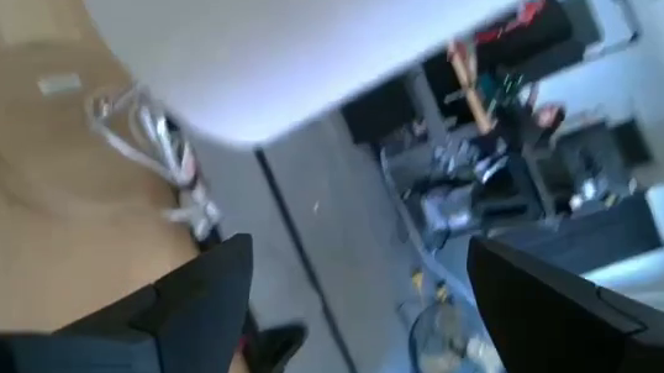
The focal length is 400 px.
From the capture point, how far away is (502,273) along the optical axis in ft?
0.295

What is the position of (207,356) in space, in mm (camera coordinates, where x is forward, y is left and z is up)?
(76, 24, -32)

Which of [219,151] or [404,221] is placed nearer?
[219,151]

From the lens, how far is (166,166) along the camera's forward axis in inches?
13.47

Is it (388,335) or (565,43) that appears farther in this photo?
(565,43)

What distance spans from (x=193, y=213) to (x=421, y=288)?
9.365 feet

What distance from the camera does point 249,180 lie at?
5.936ft

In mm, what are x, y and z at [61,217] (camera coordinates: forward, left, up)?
(303, 209, -24)

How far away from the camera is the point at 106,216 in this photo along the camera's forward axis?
1.095ft

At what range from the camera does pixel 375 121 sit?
2.794 m

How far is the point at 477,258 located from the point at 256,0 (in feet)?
0.428

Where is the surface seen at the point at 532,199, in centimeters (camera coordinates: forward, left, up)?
(291.0, -145.0, -9.3)

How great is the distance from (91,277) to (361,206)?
235.3 cm

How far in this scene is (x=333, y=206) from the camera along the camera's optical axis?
2.346 meters

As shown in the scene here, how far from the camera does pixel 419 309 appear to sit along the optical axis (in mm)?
2787

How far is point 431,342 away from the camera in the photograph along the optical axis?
239.1 centimetres

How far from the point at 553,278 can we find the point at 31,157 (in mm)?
317

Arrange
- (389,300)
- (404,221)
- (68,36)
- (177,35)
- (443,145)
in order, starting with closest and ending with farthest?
1. (177,35)
2. (68,36)
3. (389,300)
4. (443,145)
5. (404,221)

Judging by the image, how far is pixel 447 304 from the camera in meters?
2.473

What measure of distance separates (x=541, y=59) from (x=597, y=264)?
2.798 metres

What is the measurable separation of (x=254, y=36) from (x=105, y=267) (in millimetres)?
246

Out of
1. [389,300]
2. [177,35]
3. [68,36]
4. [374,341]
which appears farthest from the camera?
[389,300]

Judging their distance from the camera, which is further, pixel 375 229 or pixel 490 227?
pixel 490 227
